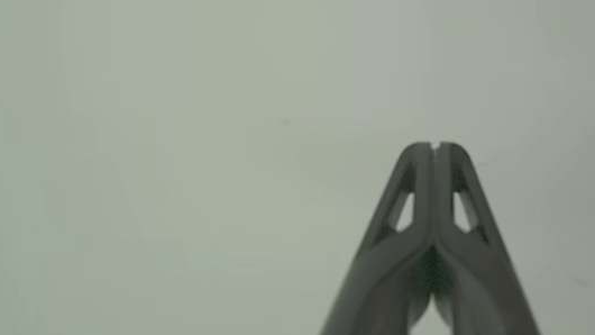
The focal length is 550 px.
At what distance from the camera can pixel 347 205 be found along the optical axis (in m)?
0.706

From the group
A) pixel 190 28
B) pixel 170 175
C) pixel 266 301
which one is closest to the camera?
pixel 190 28

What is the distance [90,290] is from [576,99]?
0.706m

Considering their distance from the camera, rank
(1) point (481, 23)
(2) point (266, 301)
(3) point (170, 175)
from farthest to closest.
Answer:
(2) point (266, 301) > (3) point (170, 175) > (1) point (481, 23)

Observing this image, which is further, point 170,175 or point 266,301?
point 266,301

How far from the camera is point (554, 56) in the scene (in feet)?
1.785

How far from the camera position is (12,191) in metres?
0.776

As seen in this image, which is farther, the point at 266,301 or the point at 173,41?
the point at 266,301

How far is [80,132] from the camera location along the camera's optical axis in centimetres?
70.6

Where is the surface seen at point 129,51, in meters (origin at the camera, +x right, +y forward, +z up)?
(-0.175, 0.633, 0.126)

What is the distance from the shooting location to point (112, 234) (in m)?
0.794

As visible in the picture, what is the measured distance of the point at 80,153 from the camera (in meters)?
0.724

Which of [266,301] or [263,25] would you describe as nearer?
[263,25]

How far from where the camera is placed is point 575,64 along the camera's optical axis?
0.545 meters

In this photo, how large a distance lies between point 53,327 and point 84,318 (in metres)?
0.055

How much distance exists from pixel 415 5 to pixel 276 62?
0.164 metres

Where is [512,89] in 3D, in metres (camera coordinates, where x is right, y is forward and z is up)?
(0.236, 0.575, 0.087)

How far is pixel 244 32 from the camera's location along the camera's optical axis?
23.48 inches

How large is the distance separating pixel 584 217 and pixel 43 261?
0.728 m

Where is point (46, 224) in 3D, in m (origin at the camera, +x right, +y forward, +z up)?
(-0.313, 0.800, -0.070)

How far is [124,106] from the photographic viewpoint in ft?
2.218

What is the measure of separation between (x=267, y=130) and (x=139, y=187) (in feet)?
0.610

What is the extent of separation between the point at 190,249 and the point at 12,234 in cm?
22.7
